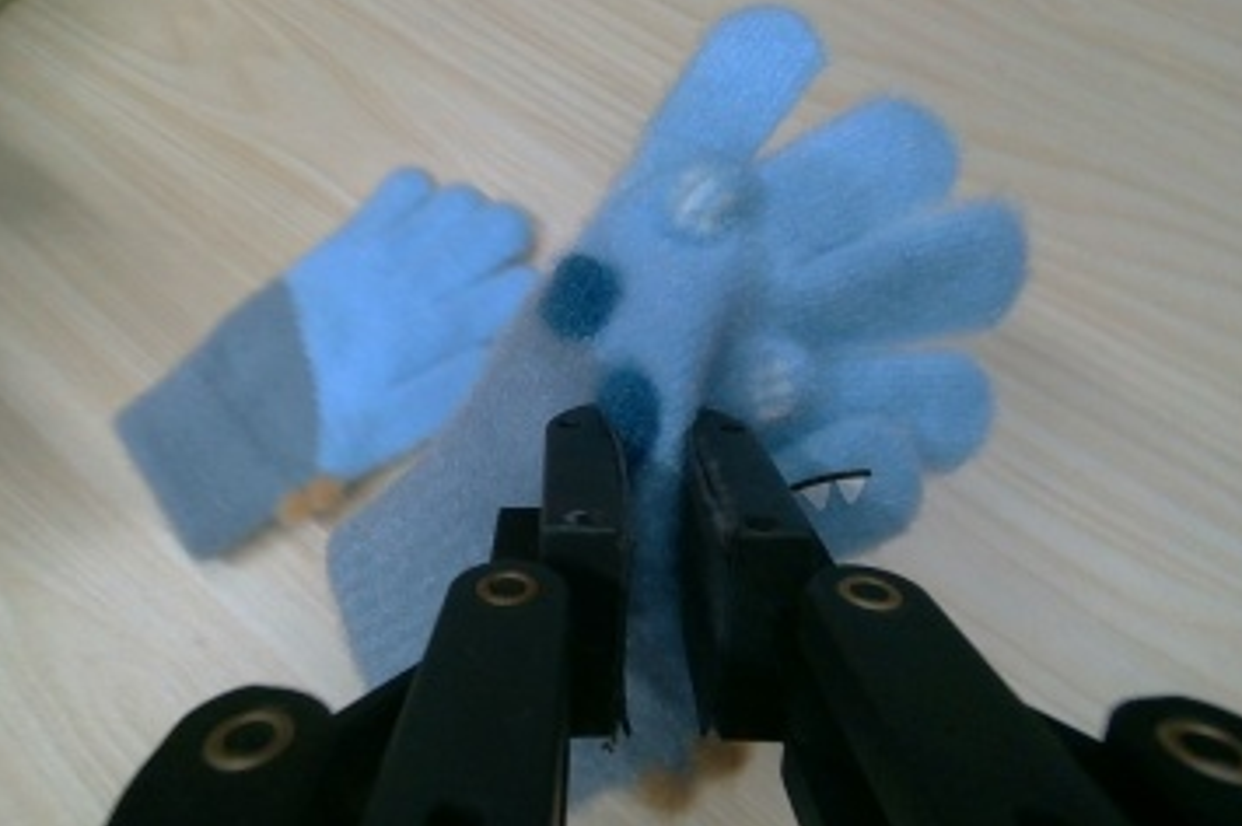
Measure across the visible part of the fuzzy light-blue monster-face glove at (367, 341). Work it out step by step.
Real size: about 13.5 cm
Edge pixels: (170, 512), (520, 210)
Size in pixels = sqrt((520 - 170)^2 + (512 - 210)^2) = 462 px
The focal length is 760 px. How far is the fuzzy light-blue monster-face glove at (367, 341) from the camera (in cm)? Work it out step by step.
Distance = focal length * real size / size in pixels = 760 * 13.5 / 462 = 22.2 cm
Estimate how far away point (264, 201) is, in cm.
26.0
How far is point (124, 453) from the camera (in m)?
0.237
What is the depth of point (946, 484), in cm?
20.7
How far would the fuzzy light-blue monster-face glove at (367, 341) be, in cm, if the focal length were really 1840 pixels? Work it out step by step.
Distance = focal length * real size / size in pixels = 1840 * 13.5 / 462 = 53.8 cm
